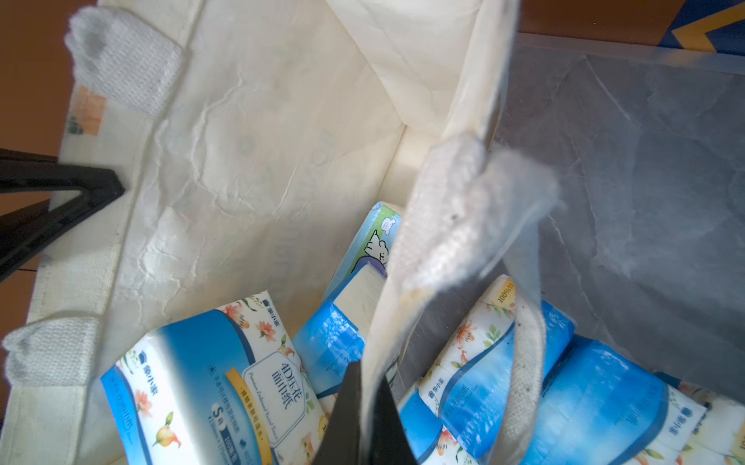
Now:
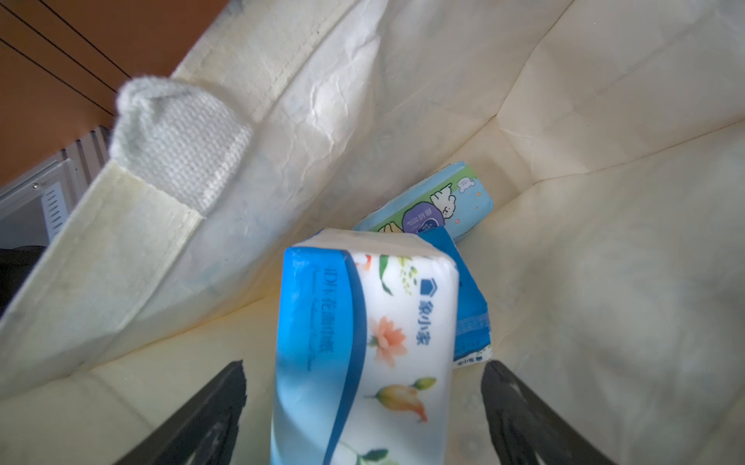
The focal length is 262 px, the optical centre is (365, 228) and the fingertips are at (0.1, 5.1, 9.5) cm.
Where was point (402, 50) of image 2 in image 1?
[234, 177]
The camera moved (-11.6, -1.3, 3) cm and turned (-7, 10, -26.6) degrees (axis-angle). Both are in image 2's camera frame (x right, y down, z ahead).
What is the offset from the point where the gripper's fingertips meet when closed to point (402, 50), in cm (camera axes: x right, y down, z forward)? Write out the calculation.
In image 1: (234, 177)
Lens distortion: small
Without the rotation = (234, 177) rotated by (7, -10, 26.6) degrees = (216, 63)
Parallax in x = 216 - 402 = -186 px
Pixels from centre = 216 - 365 = -149 px
Depth = (focal length · move right - pixels from centre · move ahead) / parallax = (262 · (-11.6) - (-149) · 3) / (-186) = (-3039.2 - (-447)) / (-186) = -2592.2 / (-186) = 13.9 cm
Right of the camera ≈ 2.0 cm
Down from the camera ≈ -8.8 cm
Offset = (right, down, depth) - fingertips = (2.0, -8.8, 13.9) - (0.1, 5.1, 9.5) = (1.9, -13.9, 4.4) cm
If I closed now, would that point be between the fingertips? no
